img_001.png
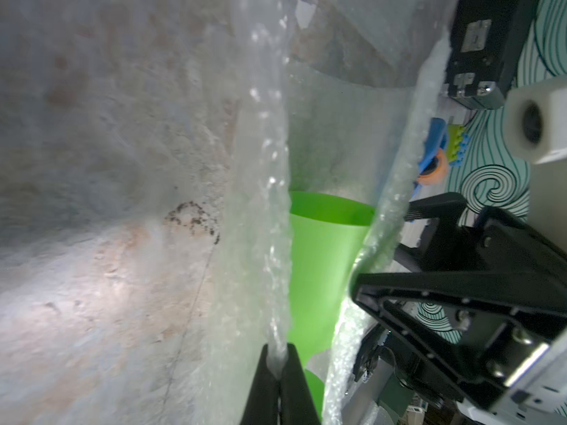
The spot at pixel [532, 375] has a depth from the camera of 4.1 inches.
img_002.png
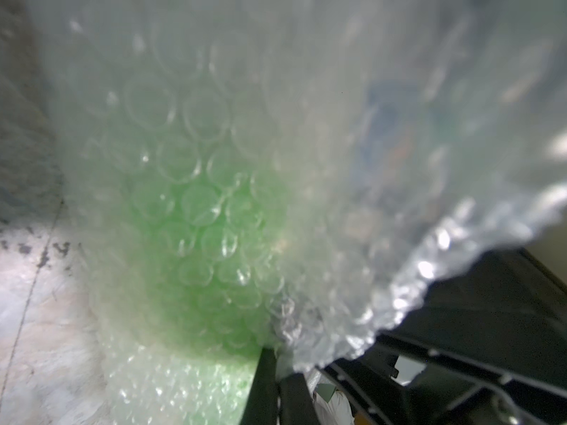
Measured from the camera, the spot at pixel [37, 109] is 2.8 inches away.
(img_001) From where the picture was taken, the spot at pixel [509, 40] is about 12.0 inches away.
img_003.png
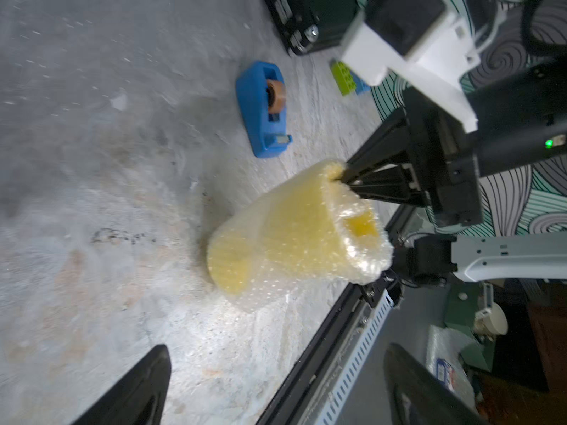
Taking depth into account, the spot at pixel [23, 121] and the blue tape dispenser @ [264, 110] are 10.1 inches apart.
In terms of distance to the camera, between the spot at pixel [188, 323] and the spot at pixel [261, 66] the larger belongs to the spot at pixel [261, 66].
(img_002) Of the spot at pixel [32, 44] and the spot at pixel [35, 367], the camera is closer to the spot at pixel [32, 44].
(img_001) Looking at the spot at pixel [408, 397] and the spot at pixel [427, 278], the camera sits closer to the spot at pixel [427, 278].
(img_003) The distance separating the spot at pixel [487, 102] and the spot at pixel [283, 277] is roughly 7.4 inches.
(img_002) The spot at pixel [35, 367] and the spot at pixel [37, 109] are 3.8 inches apart.
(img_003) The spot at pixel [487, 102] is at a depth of 6.3 inches.
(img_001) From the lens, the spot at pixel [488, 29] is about 12.0 inches away.
